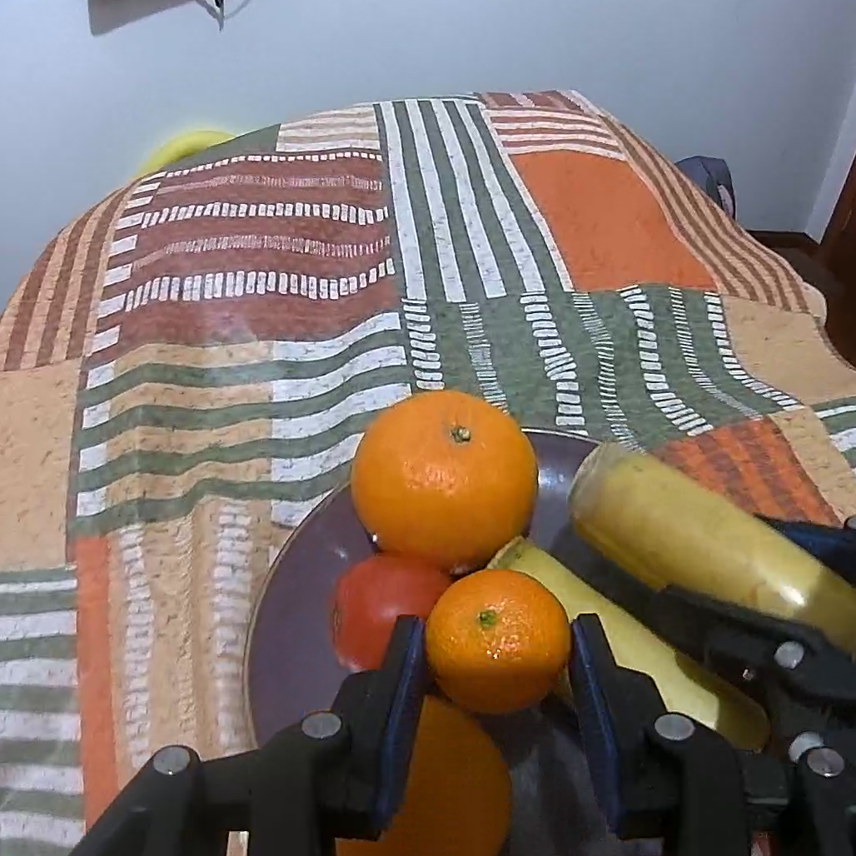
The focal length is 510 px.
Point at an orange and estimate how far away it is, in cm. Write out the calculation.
Pixel: (498, 638)
Endpoints: (427, 648), (571, 634)
Apparent size = sqrt((571 - 427)**2 + (648 - 634)**2) = 145 px
Actual size ~ 3.1 cm
Distance from the camera = focal length * actual size / apparent size = 510 * 3.1 / 145 = 10.9 cm
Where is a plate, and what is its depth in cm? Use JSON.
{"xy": [301, 628], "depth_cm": 16.8}
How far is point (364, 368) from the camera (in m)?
0.243
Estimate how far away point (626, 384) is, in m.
0.273
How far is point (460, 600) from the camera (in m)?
0.110
